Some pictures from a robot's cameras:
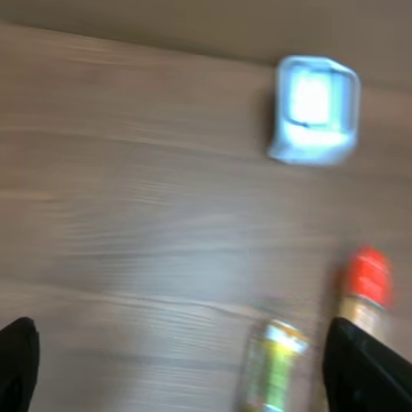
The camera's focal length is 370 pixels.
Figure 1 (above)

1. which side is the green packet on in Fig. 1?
right
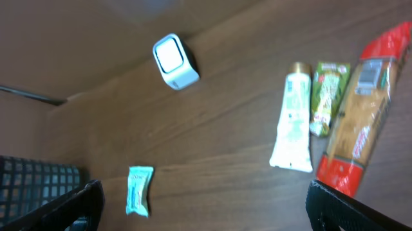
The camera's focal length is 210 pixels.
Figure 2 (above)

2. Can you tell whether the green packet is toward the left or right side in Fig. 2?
right
